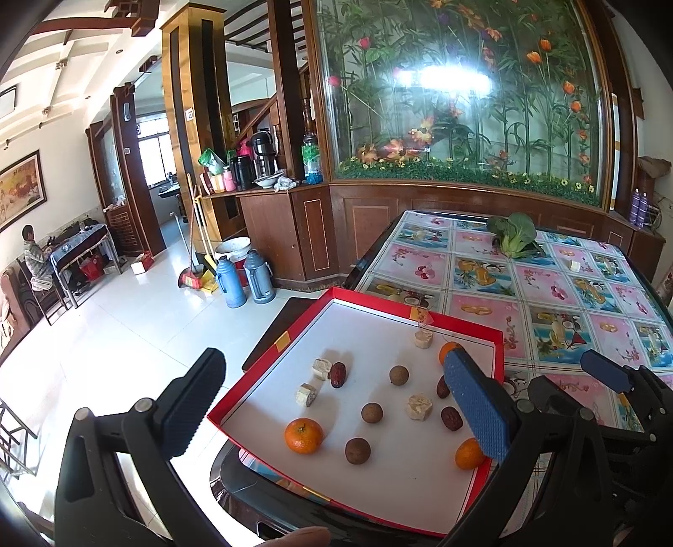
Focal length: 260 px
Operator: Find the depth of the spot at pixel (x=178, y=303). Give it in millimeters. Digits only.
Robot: 1836
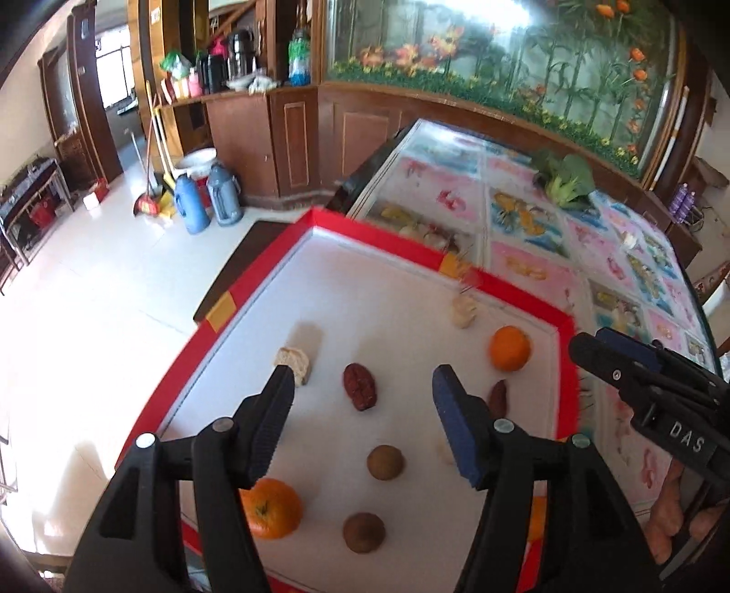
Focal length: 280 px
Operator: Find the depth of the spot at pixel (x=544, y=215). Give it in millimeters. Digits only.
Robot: 353
